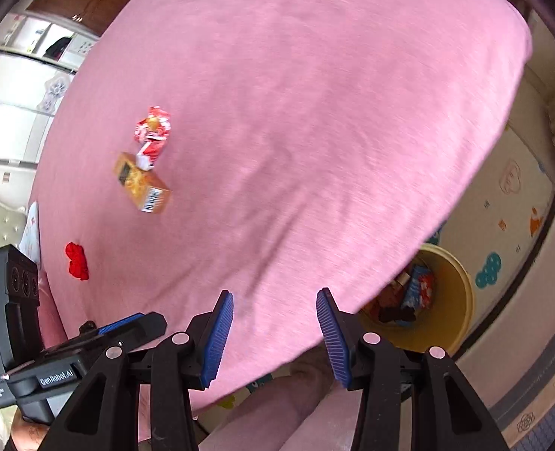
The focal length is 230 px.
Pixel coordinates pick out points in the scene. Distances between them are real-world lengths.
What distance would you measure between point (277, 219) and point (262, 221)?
16 millimetres

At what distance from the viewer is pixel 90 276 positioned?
387 mm

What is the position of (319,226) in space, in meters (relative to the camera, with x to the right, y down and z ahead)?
(0.034, 0.001, 0.186)

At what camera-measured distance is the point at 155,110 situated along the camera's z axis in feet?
0.868

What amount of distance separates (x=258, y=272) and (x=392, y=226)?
4.88 inches

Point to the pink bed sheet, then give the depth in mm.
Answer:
(292,136), 203 mm

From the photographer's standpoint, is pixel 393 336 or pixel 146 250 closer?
pixel 146 250

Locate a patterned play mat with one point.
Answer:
(506,218)

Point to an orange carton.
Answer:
[142, 183]

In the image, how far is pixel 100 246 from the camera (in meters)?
0.357

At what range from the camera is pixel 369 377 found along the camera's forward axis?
0.198ft

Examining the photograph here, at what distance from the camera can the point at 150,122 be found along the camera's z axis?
259 mm

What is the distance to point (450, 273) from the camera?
0.384m

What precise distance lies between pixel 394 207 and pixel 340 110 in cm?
9.7

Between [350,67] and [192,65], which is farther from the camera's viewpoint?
[192,65]

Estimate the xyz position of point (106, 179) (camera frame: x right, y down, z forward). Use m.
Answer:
(-0.336, -0.097, 0.357)

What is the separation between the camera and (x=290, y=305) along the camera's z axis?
0.644 feet

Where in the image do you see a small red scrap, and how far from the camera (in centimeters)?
(77, 260), 38.6 centimeters

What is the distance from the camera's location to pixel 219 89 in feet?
0.808

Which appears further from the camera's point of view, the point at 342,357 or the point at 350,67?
the point at 350,67

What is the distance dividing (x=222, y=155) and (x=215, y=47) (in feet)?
0.638

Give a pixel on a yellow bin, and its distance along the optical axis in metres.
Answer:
[450,304], 0.392 metres
